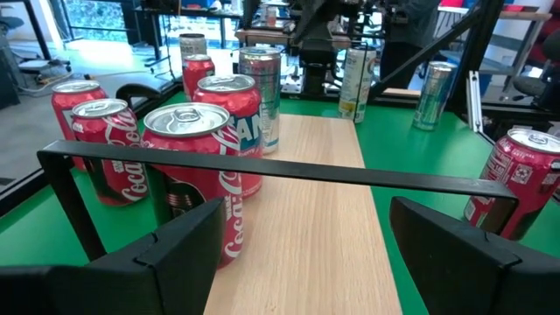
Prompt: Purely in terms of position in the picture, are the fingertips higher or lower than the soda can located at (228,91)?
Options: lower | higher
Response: lower

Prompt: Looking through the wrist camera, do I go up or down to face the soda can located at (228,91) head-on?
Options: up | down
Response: up

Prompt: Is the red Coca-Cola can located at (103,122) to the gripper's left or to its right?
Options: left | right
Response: left

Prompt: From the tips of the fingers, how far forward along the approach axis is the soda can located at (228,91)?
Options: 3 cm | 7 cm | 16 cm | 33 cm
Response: 16 cm

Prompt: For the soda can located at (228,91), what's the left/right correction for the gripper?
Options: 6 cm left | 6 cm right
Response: 6 cm left

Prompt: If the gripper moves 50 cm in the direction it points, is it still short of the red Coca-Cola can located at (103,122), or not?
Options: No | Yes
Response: No

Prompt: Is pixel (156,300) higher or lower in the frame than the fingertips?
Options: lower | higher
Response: lower

